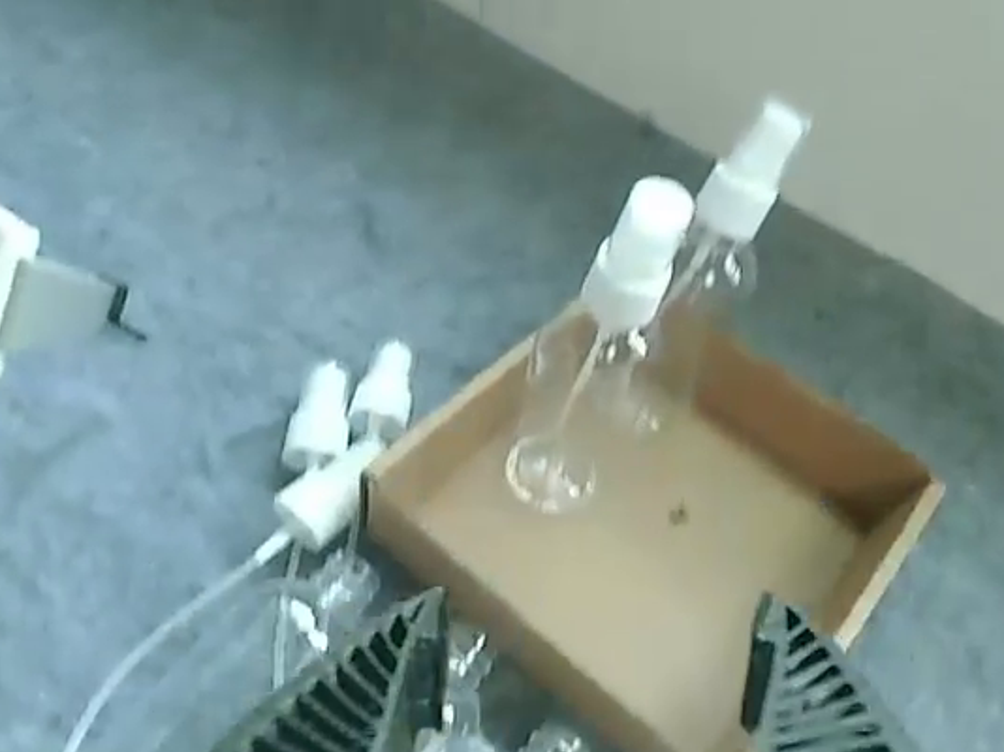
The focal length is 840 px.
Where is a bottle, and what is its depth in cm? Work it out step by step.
Pixel: (595, 346)
Endpoints: (553, 323), (644, 360)
Size in the image = √((644 − 553)² + (360 − 323)²) = 98 px
Actual size ≈ 3.3 cm
Depth = focal length × actual size / size in the image = 840 × 3.3 / 98 = 28.3 cm
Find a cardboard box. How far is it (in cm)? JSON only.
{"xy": [619, 600], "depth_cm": 30.7}
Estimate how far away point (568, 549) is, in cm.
31.5
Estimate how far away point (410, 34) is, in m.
0.50
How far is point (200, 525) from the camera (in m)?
0.30
